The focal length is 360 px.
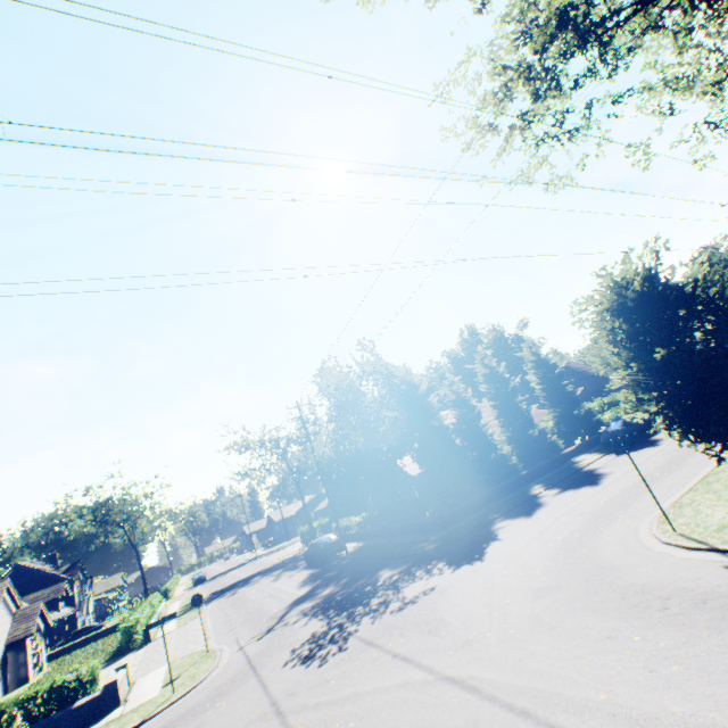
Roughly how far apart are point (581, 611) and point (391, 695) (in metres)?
4.19

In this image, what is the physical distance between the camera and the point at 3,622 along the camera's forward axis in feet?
93.0

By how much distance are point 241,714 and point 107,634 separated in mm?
41326

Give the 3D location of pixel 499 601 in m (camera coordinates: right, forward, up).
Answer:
(3.50, 9.36, -6.10)

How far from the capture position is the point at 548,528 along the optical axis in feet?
44.8

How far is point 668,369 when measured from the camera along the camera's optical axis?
7375 millimetres

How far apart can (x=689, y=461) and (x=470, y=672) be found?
1399cm

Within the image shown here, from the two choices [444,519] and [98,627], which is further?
[98,627]

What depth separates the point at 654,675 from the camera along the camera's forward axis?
518 cm

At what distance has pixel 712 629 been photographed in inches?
220

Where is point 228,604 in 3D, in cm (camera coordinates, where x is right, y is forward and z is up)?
(-972, 2603, -1721)

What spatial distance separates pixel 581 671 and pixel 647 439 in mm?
23015

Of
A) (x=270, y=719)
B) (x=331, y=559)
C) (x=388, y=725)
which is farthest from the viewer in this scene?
(x=331, y=559)

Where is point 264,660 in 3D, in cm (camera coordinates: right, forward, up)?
(-329, 1202, -979)

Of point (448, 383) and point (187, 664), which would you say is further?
point (448, 383)

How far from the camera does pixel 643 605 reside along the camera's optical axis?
680 cm

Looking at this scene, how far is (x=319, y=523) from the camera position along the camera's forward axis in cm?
4862

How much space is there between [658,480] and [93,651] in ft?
138

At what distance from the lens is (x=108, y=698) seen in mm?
13102

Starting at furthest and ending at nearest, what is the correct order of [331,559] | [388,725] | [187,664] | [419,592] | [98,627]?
[98,627]
[331,559]
[187,664]
[419,592]
[388,725]

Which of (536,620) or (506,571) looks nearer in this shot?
(536,620)

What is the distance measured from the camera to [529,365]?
33.7m

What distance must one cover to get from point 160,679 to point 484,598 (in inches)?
531
